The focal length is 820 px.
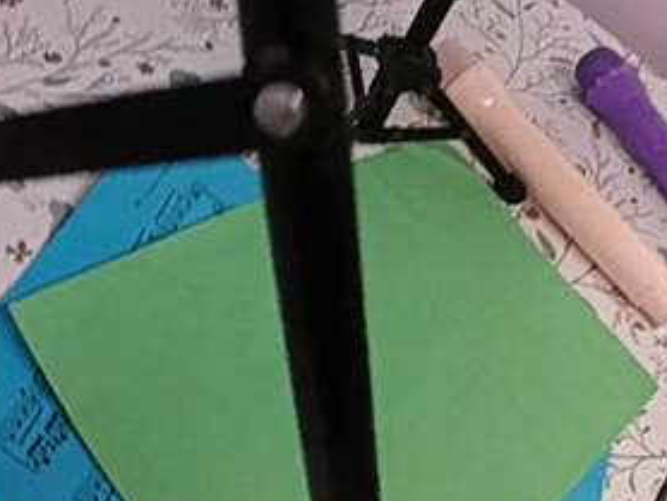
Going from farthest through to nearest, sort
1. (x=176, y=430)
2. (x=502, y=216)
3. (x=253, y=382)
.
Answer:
(x=502, y=216) > (x=253, y=382) > (x=176, y=430)

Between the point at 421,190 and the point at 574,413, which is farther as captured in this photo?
the point at 421,190

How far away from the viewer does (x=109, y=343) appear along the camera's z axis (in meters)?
0.34

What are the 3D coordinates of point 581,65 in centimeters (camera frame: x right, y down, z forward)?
(19.9, -14.7, 62.3)

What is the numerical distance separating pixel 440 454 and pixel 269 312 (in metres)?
0.10

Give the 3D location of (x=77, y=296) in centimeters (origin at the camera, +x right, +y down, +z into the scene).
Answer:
(-11.0, 2.0, 34.1)

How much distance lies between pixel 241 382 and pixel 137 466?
0.06 metres

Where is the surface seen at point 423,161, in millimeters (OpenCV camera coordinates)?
(54, -54, 491)

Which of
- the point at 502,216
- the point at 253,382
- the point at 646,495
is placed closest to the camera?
the point at 253,382

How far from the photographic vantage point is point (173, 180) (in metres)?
0.40

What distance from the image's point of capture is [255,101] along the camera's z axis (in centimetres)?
10.1

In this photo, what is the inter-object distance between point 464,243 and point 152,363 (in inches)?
8.00

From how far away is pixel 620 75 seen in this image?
1.968 feet

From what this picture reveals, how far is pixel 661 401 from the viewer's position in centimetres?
45.1

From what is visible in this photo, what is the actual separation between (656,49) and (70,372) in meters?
0.68

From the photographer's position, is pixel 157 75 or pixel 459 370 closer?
pixel 459 370

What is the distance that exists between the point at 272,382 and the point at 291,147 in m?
0.27

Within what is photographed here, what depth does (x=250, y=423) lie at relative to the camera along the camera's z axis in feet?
1.13

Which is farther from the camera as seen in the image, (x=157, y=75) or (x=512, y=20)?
(x=512, y=20)

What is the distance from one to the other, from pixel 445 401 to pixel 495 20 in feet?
1.29

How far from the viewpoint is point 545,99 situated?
0.62m

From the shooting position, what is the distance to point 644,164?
60.3 centimetres

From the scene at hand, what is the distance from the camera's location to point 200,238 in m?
0.38
